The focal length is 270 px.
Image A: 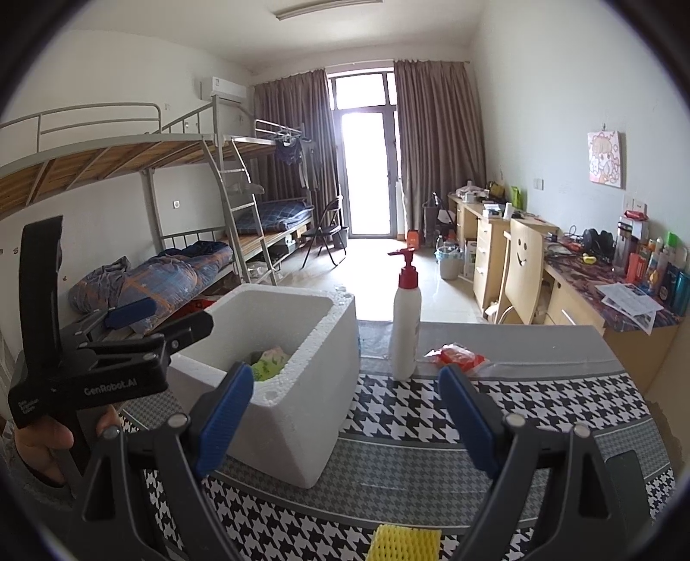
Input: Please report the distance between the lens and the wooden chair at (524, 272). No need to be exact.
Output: around 97 cm
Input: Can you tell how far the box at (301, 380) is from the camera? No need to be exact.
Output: around 19 cm
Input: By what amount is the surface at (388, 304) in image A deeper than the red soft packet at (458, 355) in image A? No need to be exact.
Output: around 178 cm
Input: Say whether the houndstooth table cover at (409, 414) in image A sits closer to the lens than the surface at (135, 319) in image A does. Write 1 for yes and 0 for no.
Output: 0
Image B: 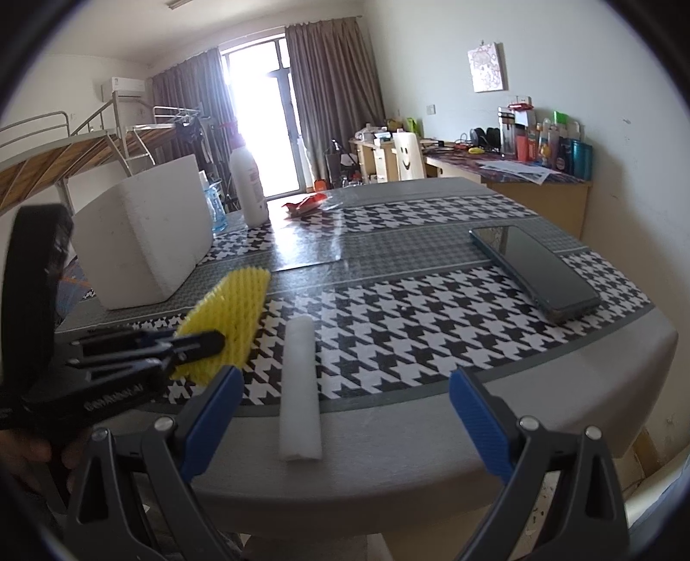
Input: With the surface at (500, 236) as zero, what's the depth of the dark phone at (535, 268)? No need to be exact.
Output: around -6 cm
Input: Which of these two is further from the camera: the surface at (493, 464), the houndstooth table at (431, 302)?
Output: the houndstooth table at (431, 302)
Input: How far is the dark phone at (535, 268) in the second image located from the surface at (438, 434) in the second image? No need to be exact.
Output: around 18 cm
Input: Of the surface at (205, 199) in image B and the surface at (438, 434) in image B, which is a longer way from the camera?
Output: the surface at (205, 199) in image B
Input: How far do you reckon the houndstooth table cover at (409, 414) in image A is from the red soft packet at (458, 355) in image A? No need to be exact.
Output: around 13 cm
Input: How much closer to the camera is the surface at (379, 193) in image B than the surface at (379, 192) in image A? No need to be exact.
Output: 315 cm
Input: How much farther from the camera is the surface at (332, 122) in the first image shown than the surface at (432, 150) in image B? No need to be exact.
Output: 219 cm
